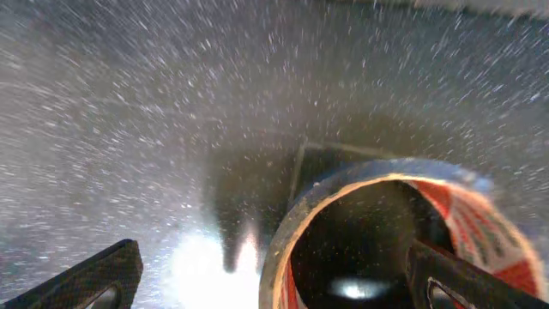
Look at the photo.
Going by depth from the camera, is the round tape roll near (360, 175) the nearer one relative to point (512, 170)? Yes
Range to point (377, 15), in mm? Roughly 135 mm.
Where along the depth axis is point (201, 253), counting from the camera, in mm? About 141 mm from the camera.
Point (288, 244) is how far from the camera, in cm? 8.9 cm, roughly.
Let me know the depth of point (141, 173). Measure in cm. Point (141, 173) sits about 14.9 cm away.
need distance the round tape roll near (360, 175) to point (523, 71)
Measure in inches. 4.2 in or so.
